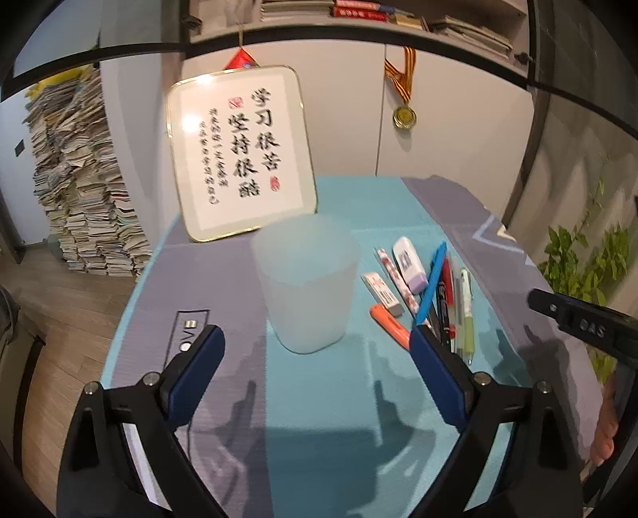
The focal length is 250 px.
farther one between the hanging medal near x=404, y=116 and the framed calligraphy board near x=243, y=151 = the hanging medal
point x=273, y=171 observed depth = 315 mm
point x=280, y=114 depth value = 295 mm
